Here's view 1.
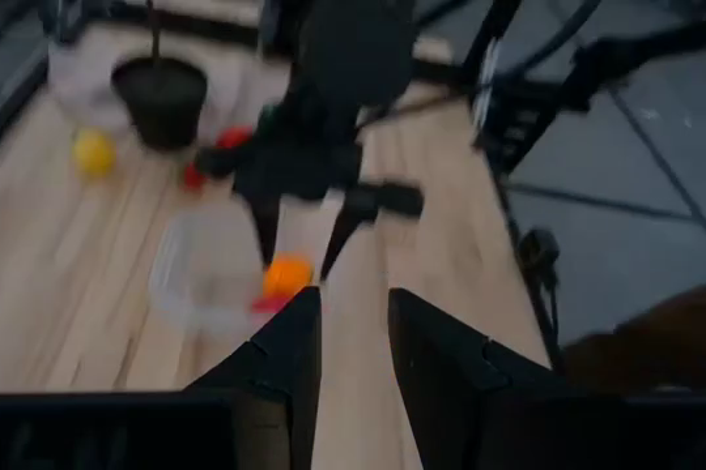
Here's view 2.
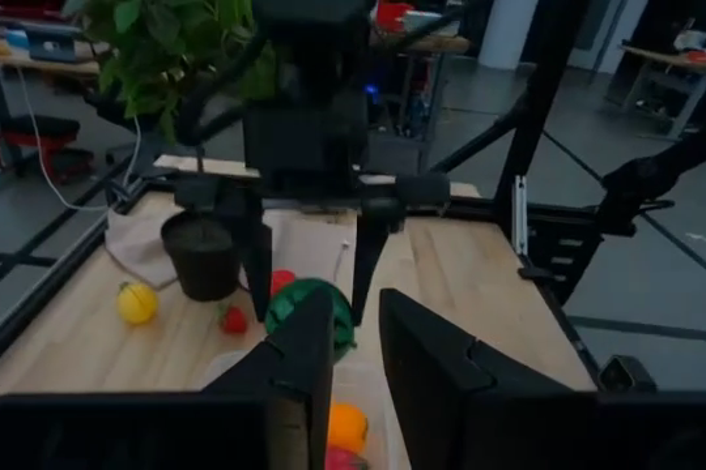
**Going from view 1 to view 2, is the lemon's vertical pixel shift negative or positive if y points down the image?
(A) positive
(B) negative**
(A)

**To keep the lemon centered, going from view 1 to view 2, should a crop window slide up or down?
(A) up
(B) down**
(B)

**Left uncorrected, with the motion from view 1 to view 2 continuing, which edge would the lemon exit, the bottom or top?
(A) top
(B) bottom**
(B)

